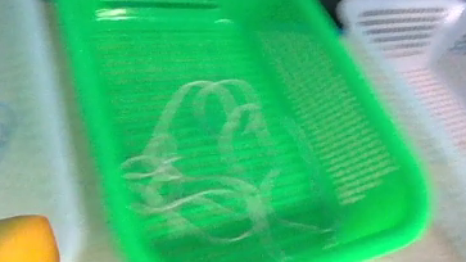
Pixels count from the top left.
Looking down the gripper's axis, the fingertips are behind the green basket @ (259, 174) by 31.1cm.
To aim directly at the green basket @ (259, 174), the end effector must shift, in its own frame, down.
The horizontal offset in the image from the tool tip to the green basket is 4.1cm to the left.
